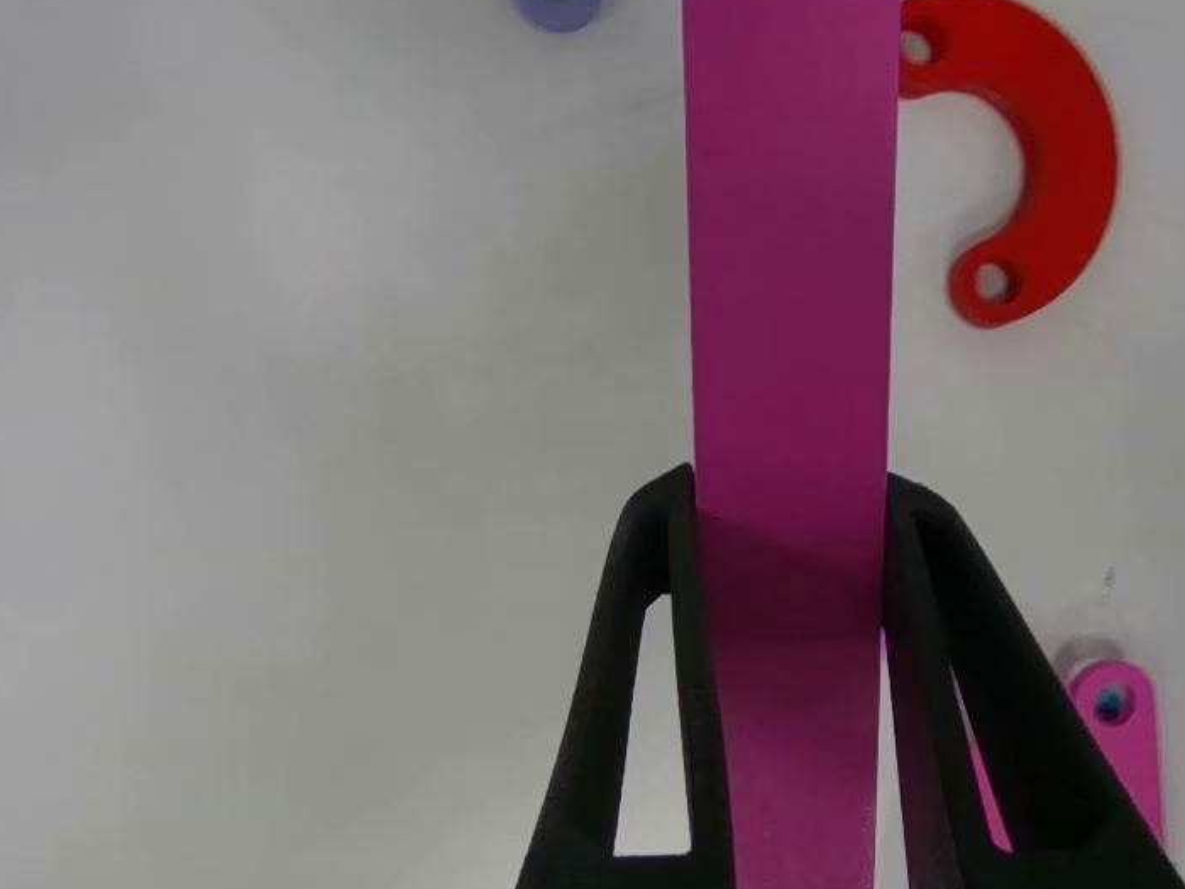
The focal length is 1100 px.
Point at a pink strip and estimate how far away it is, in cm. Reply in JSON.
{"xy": [794, 39], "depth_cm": 9.6}
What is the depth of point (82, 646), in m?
0.207
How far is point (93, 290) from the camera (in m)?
0.203
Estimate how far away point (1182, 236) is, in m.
0.239
